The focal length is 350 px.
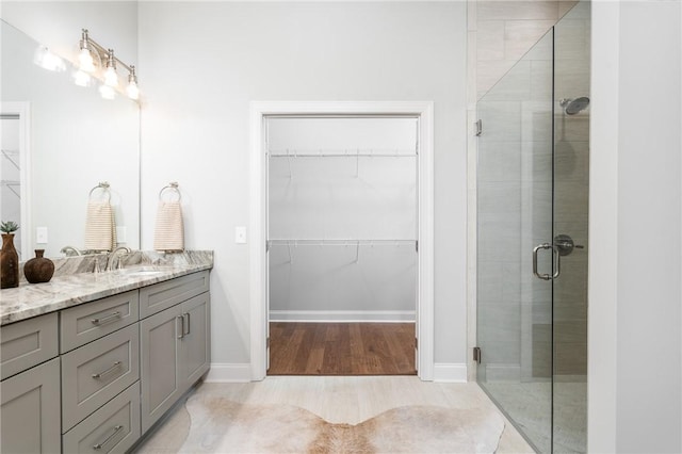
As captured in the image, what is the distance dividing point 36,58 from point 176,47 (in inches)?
37.8

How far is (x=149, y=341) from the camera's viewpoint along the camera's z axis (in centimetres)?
175

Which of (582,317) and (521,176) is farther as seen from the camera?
(521,176)

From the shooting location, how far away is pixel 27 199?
1680mm

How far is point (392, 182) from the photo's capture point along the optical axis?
13.3 ft

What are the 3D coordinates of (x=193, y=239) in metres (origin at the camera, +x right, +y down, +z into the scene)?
(-1.08, 0.09, 2.56)

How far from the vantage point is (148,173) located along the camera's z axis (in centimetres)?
257

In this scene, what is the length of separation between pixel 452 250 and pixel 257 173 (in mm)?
1525

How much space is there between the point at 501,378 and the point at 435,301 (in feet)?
2.08

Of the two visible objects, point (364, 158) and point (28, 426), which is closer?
point (28, 426)

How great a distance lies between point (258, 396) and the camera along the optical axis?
7.52 ft

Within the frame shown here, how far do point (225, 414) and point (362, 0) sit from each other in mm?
2887

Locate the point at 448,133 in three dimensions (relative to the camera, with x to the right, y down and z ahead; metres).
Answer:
(0.77, -0.67, 2.54)

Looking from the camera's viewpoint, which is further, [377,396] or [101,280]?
[377,396]

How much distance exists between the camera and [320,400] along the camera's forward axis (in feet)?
7.36

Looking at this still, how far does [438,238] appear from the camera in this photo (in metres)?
2.55

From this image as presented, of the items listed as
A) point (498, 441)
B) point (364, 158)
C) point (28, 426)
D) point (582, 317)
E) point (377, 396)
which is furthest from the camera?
point (364, 158)

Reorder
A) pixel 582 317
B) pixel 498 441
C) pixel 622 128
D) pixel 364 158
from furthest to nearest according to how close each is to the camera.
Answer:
pixel 364 158
pixel 498 441
pixel 582 317
pixel 622 128

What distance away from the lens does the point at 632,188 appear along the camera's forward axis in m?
0.84

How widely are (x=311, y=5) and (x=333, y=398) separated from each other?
107 inches

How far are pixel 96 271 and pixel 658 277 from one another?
8.45 ft

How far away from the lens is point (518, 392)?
1942mm

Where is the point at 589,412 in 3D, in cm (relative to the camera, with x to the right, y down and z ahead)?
(68, 51, 96)
